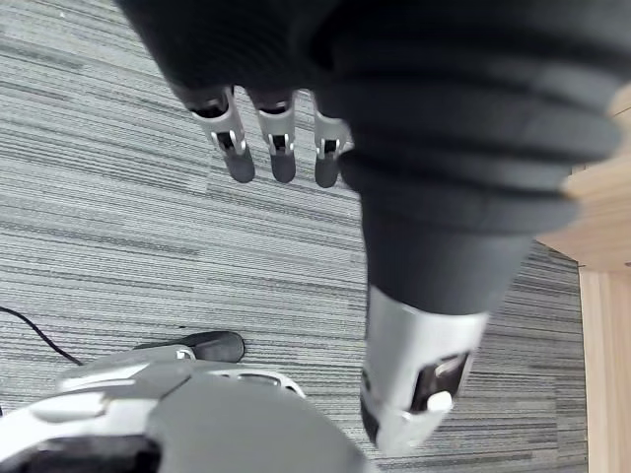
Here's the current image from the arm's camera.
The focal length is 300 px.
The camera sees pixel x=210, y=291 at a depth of 56.2 cm.
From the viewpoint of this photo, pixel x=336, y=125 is 13.6 cm away.
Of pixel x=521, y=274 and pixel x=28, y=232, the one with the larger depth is pixel x=521, y=274.
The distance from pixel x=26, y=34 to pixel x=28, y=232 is 36.5 cm.
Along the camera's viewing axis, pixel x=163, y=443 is 10.6 cm out.
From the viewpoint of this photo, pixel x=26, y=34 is 52.4 cm away.
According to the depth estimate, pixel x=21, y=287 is 47.1 cm from the camera.
